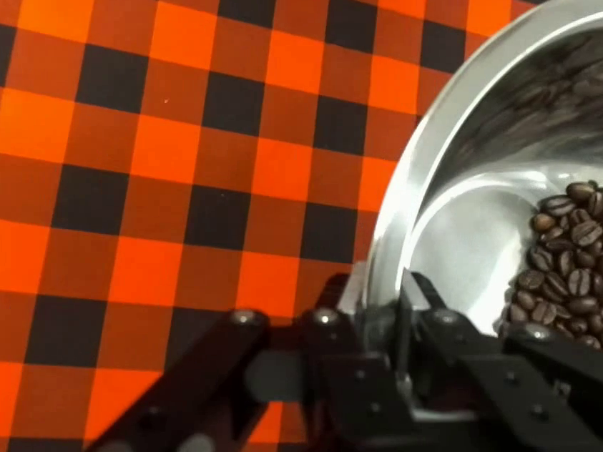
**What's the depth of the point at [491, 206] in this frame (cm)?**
23.1 cm.

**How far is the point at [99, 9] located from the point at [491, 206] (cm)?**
27.1 cm.

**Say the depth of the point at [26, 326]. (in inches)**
11.7 in.

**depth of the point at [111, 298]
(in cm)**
31.5 cm.

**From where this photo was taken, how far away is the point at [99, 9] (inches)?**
13.2 in.

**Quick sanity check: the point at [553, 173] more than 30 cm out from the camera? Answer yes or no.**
No.

